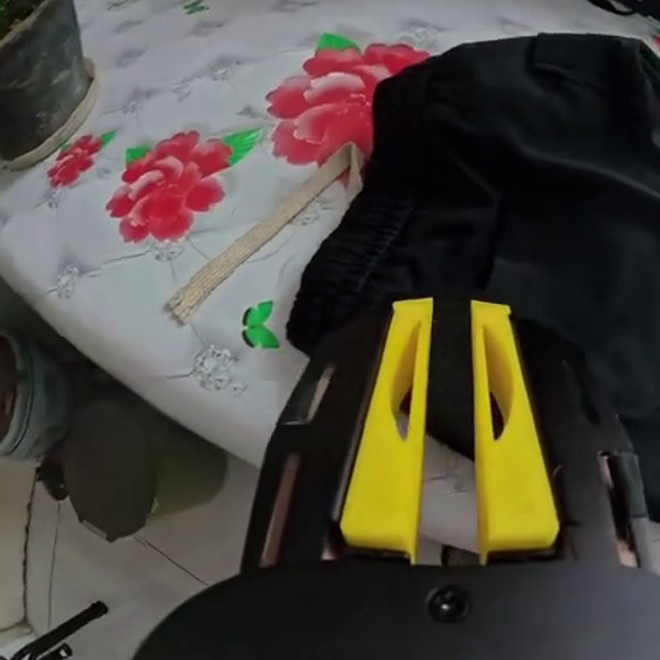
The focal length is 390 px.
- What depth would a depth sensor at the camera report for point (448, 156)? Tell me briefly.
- Looks like 10.0 inches.
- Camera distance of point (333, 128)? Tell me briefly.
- 13.4 inches from the camera.
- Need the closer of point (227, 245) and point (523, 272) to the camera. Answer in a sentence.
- Pretty sure it's point (523, 272).
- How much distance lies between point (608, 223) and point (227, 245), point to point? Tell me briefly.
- ~11.9 inches
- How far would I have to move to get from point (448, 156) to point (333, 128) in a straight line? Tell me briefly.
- roughly 5.3 inches
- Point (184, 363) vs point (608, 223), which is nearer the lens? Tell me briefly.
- Point (608, 223), I think.
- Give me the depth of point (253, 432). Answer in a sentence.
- It's roughly 10.9 inches from the lens.
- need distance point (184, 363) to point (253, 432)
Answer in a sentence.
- That's roughly 2.9 inches.
